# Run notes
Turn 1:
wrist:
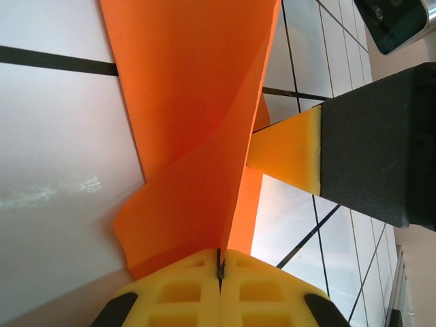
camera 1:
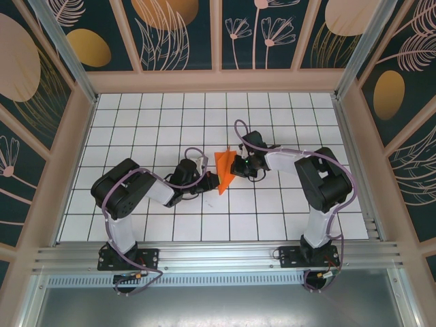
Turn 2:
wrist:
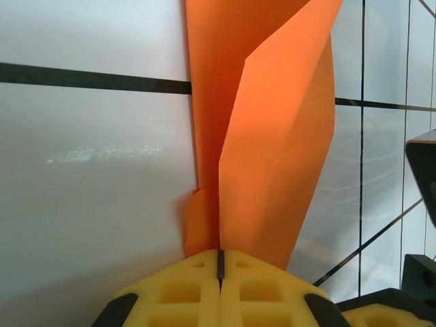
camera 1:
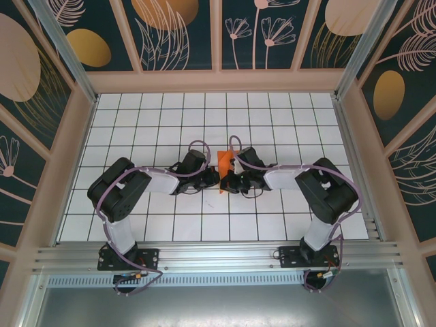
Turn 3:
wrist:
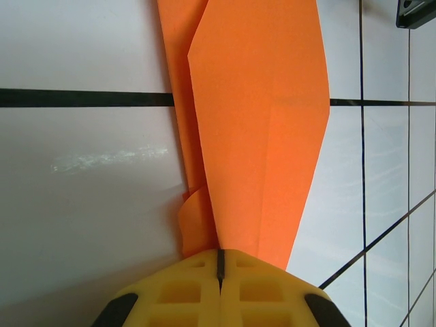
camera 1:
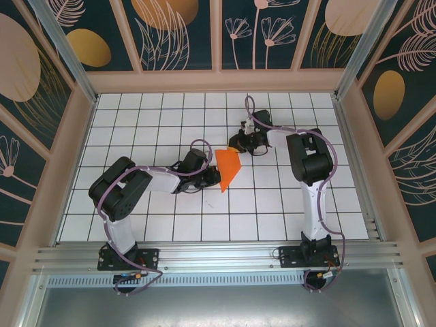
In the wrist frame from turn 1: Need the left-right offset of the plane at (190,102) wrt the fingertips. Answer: Left: 1.0 cm
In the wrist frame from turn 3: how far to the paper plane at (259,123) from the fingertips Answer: Roughly 5.3 cm
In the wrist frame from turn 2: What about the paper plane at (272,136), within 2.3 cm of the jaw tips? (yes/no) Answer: No
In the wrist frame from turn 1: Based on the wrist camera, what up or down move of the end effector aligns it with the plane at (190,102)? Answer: Up: 5.0 cm
